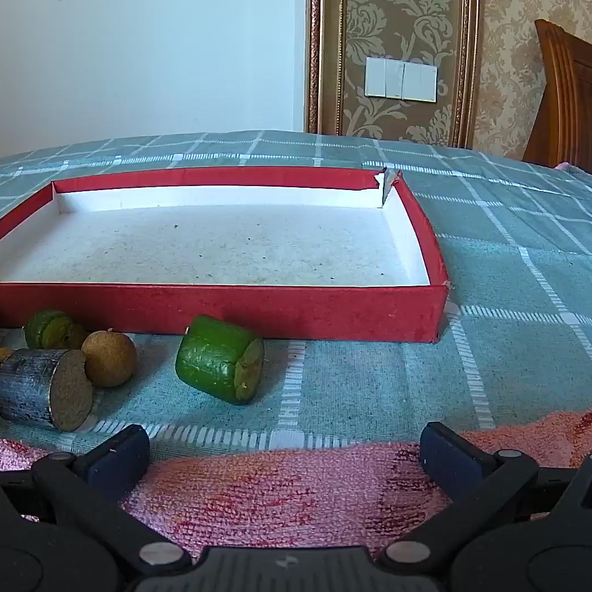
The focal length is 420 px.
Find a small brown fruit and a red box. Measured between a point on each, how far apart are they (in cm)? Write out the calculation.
Small brown fruit: pixel (109, 351), depth ~ 16.8 cm
Red box: pixel (325, 229), depth ~ 30.1 cm
Offset in the image plane ~ 13.2 cm
Depth offset = 30.1 - 16.8 = 13.3 cm
Distance = sqrt(offset in the image plane**2 + depth offset**2) = sqrt(13.2**2 + 13.3**2) = 18.7 cm
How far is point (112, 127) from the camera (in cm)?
77.3
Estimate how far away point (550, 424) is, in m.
0.142
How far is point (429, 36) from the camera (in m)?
0.692
